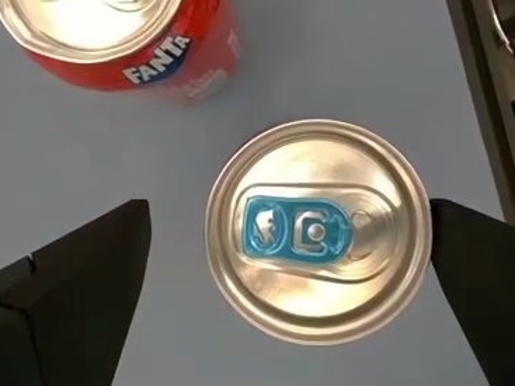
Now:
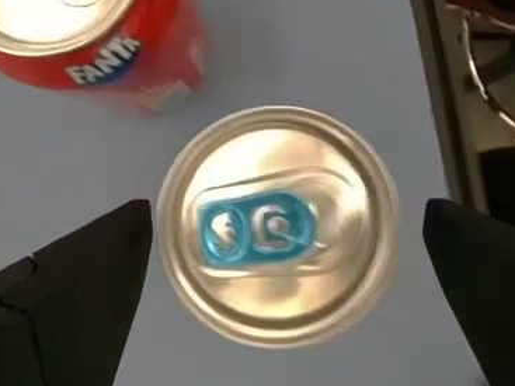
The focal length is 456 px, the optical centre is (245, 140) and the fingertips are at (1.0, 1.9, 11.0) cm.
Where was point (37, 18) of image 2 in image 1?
[96, 27]
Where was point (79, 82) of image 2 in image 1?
[135, 82]
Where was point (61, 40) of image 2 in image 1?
[116, 44]
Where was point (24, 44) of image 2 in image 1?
[83, 51]
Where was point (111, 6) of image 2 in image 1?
[161, 9]
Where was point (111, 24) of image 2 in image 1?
[163, 26]
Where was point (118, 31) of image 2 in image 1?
[169, 31]
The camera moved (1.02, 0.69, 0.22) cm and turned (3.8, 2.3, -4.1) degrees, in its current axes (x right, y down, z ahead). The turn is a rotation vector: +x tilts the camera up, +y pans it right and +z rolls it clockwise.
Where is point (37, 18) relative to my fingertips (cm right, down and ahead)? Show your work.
In image 1: (96, 27)
Lens distortion: small
Corrected for the turn = (96, 27) rotated by (-3.8, -2.3, 4.1) degrees = (85, 46)
Shift in x = 85 - 37 = 48 px
Pixels from centre = 85 - 245 = -160 px
Depth = (focal length × move right - pixels from centre × move ahead) / shift = (456 × 1.02 - (-160) × 0.22) / 48 = (465.12 - (-35.2)) / 48 = 500.32 / 48 = 10.4 cm
Right of the camera = (x - centre x) × depth / focal length = (37 - 245) × 10.4 / 456 = -4.7 cm
Down from the camera = (y - centre y) × depth / focal length = (18 - 140) × 10.4 / 456 = -2.8 cm
From the fingertips = (right, down, depth) - fingertips = (-4.7, -2.8, 10.4) - (1.0, 1.9, 11.0) = (-5.7, -4.7, -0.6) cm
Would the fingertips close on that exact spot? no
